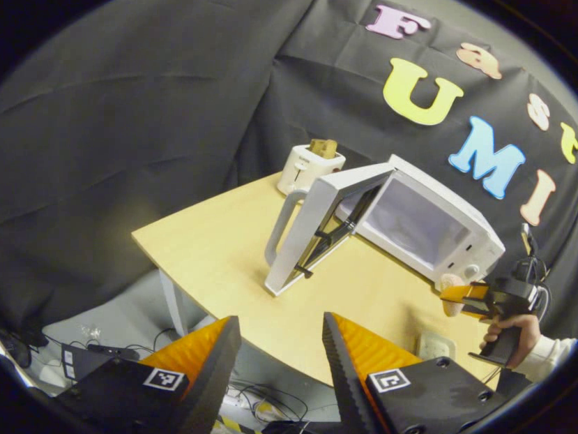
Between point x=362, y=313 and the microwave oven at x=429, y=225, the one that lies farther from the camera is the microwave oven at x=429, y=225.
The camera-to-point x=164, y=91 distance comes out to 542 mm.
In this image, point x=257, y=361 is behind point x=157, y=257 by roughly 555 mm.
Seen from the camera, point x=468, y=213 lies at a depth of 471 mm.
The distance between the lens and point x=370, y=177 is 343 mm.
